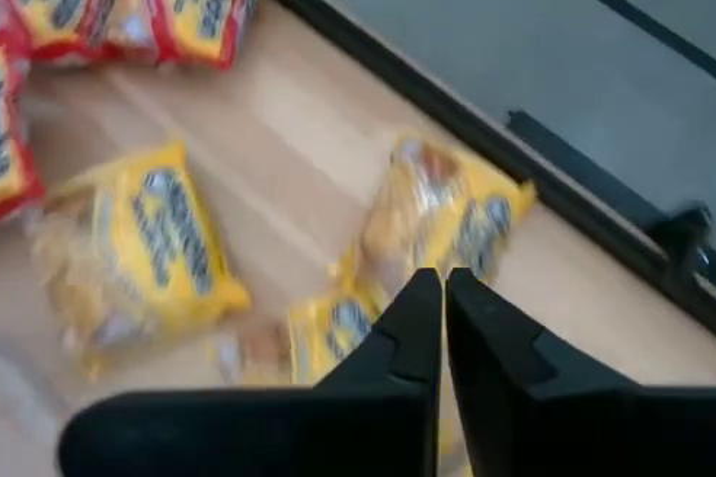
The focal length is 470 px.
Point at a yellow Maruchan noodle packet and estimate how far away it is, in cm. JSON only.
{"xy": [141, 285], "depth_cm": 31.0}
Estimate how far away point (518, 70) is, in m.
1.566
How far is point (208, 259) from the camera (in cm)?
32.7
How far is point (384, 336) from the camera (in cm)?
7.1
